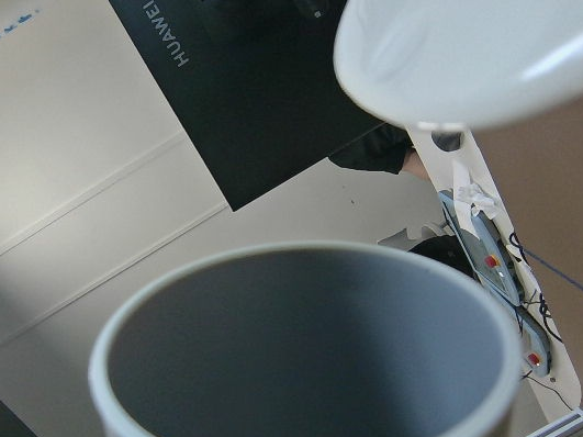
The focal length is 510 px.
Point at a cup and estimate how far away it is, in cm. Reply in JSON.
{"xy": [311, 361], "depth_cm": 14.1}
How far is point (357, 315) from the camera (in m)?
0.136
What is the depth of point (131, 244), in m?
2.764
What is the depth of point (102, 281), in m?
2.810
